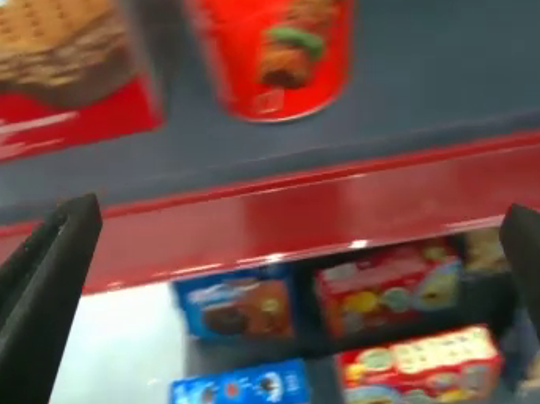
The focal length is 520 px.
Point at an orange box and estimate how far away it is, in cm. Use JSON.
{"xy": [405, 376], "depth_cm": 49.6}
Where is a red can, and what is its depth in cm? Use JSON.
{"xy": [270, 3], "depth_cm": 20.3}
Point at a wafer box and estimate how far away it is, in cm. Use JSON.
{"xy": [32, 37], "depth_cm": 21.4}
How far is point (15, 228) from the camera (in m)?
0.238
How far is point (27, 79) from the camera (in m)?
0.228
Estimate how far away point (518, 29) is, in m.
0.259
